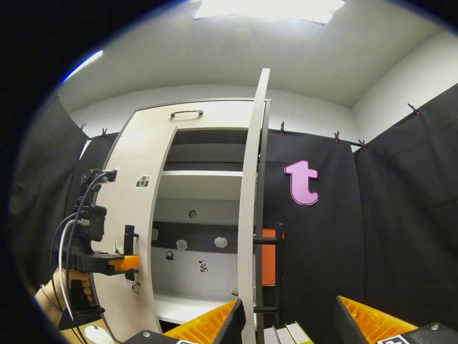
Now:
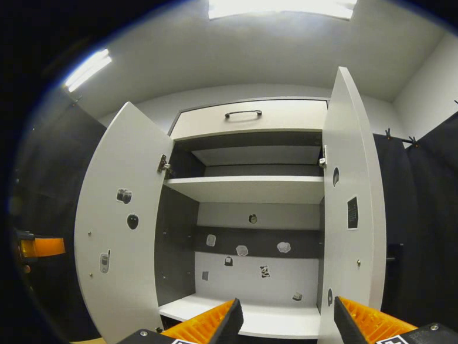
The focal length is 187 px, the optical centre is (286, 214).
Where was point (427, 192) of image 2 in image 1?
[372, 192]
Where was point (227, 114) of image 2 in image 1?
[173, 114]
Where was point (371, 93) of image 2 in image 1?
[330, 98]
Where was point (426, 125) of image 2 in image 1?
[377, 128]
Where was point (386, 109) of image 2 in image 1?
[343, 114]
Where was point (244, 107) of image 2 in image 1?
[189, 107]
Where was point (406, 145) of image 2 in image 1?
[354, 148]
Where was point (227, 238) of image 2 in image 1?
[168, 232]
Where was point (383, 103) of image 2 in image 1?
[341, 108]
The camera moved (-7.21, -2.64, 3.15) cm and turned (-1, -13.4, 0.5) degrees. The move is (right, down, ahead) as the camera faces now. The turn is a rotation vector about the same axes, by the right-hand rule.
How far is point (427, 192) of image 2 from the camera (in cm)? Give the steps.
In image 1: (372, 192)
Lens distortion: too large to triangulate
Estimated depth ≈ 81.2 cm
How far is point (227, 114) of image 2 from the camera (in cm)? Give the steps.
In image 1: (173, 114)
Lens distortion: too large to triangulate
Estimated depth ≈ 41.7 cm
